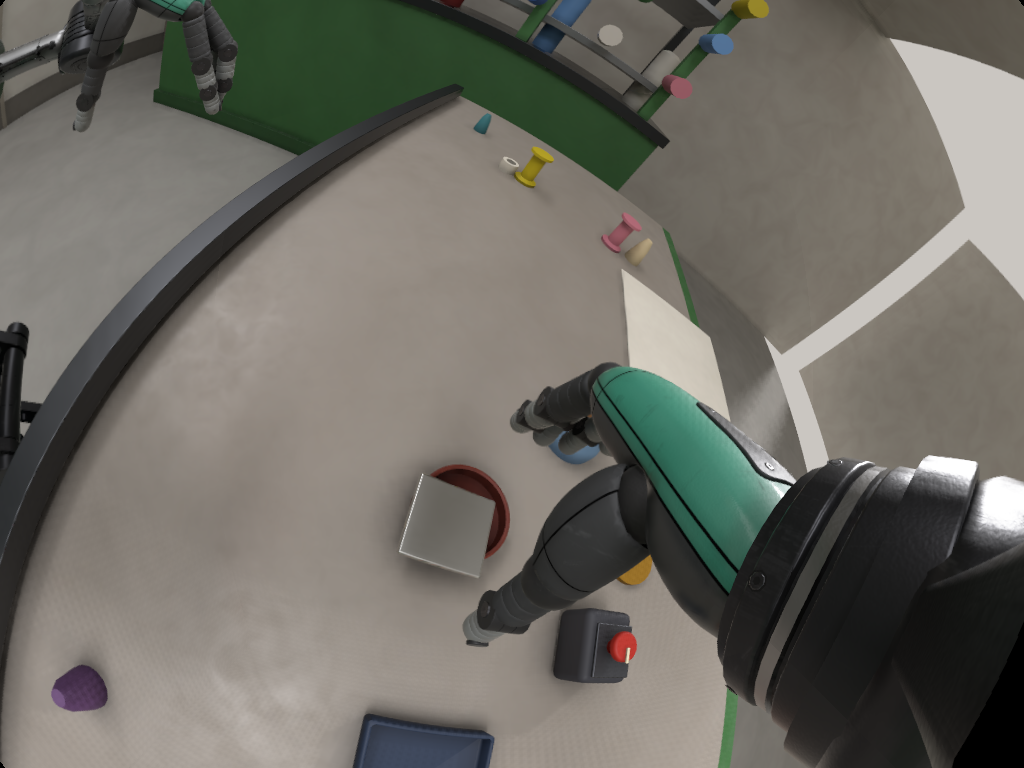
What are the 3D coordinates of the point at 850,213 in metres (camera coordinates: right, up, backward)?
(4.203, 2.117, -3.100)

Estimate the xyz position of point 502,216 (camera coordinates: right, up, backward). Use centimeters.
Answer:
(-2.1, 37.1, -79.6)

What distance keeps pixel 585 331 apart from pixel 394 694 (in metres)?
0.655

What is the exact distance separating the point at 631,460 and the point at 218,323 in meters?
0.474

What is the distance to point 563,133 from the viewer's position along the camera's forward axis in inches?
63.27

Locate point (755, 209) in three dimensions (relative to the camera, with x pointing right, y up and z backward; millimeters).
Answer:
(2851, 2043, -3537)

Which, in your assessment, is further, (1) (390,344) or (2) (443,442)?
(1) (390,344)

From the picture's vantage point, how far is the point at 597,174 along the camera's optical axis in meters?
1.747

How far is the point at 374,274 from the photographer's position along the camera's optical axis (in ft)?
1.724

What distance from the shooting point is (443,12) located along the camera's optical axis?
1149 millimetres

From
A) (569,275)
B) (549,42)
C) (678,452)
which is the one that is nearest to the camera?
(678,452)

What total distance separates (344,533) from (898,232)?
6337 millimetres

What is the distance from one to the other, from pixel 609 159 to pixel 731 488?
202.4 cm

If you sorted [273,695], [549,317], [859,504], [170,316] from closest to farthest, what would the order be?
[859,504], [273,695], [170,316], [549,317]

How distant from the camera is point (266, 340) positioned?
15.30 inches

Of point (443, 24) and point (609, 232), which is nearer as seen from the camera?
point (609, 232)

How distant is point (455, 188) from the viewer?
76.4cm

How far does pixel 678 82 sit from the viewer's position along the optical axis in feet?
3.810

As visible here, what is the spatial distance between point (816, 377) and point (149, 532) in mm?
7227

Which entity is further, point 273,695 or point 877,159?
point 877,159

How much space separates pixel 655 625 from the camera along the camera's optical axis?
18.15 inches

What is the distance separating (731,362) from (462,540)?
12.609 ft

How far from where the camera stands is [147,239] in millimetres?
1057
